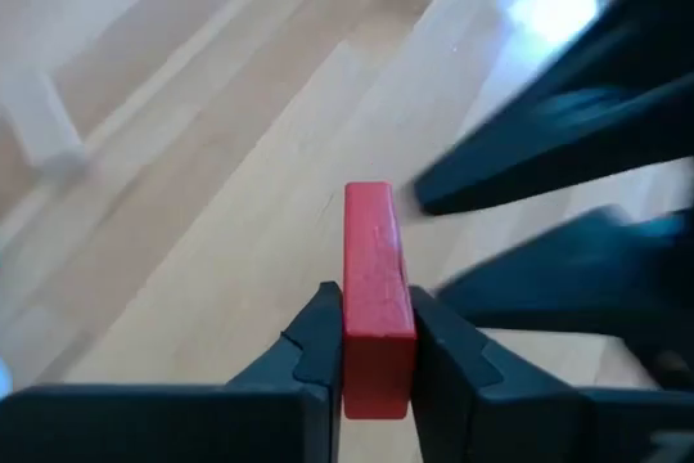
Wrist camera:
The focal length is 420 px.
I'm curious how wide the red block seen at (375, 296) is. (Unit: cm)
Around 1.4 centimetres

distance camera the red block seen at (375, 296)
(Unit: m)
Around 0.090 metres

